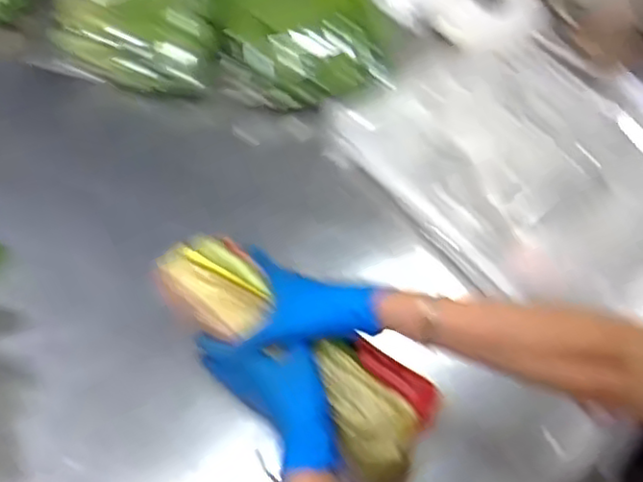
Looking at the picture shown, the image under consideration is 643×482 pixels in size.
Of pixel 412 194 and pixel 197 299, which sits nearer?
pixel 197 299

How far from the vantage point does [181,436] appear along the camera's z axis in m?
0.70

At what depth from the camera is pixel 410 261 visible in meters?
0.78

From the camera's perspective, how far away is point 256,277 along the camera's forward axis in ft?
2.19

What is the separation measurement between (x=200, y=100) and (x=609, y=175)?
0.49 m

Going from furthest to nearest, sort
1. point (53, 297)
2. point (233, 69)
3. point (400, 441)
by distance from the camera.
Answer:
point (233, 69) → point (53, 297) → point (400, 441)

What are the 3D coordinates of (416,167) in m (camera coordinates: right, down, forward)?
(0.110, -0.085, 0.798)

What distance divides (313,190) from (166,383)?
0.27 meters

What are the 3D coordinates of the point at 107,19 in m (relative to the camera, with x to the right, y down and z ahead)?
(-0.265, -0.276, 0.882)

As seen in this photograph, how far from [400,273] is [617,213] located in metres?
0.25

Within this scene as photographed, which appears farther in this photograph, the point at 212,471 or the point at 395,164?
the point at 395,164

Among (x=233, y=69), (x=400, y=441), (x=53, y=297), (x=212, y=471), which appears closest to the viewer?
(x=400, y=441)

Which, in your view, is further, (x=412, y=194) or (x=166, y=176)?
(x=166, y=176)

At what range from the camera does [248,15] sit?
863 millimetres

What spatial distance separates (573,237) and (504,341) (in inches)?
10.73

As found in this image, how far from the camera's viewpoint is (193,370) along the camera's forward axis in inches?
28.59

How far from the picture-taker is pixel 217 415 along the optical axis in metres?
0.71

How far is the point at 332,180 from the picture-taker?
0.82 m

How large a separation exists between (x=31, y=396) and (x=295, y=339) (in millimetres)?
291

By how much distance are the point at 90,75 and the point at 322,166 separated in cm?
30.8

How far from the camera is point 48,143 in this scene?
951 mm

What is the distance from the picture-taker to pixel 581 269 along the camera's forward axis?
735mm

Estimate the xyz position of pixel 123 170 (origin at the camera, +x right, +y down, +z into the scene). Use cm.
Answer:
(-24.7, -8.9, 89.6)
